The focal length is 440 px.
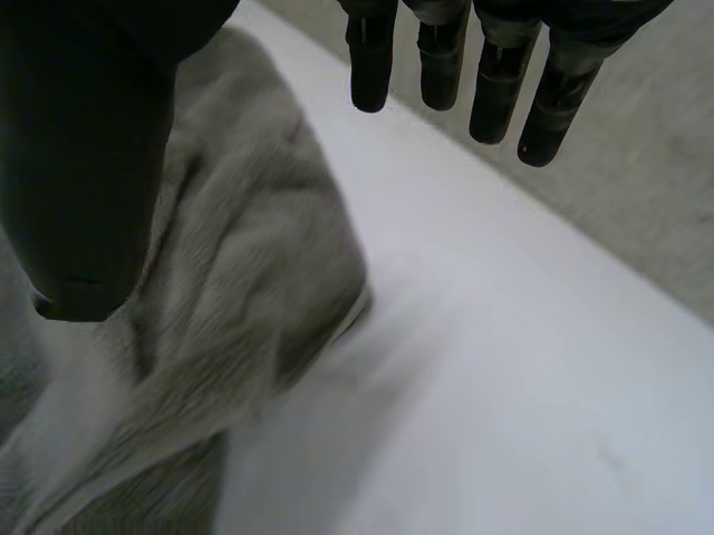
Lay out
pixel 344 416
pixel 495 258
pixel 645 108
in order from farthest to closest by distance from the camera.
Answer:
pixel 645 108, pixel 495 258, pixel 344 416

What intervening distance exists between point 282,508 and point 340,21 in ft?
2.462

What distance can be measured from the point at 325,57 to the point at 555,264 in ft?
1.643

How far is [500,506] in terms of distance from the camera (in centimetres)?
25.2

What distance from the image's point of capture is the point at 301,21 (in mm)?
781

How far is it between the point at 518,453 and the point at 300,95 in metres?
0.470

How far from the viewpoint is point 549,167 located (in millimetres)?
634

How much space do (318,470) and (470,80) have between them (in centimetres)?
60.5

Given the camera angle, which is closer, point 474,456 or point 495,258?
point 474,456

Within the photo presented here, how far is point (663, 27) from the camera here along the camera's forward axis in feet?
1.680

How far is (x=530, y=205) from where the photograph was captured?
24.59 inches

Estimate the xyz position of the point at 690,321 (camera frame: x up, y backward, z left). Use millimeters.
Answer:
(-75, -568, -440)

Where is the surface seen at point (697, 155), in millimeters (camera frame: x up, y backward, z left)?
(133, -534, -423)

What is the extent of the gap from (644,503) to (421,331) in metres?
0.189

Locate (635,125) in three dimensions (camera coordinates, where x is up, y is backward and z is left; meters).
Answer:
(0.178, -0.559, -0.362)

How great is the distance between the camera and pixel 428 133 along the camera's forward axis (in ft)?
2.195

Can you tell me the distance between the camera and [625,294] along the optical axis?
53.9 centimetres

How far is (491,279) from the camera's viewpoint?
1.406 feet

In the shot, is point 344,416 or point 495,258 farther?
point 495,258

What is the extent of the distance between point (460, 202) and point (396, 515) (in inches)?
14.97

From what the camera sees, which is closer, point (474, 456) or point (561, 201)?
point (474, 456)

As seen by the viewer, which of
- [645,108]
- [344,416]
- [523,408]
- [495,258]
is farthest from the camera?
[645,108]

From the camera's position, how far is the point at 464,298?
0.386 meters
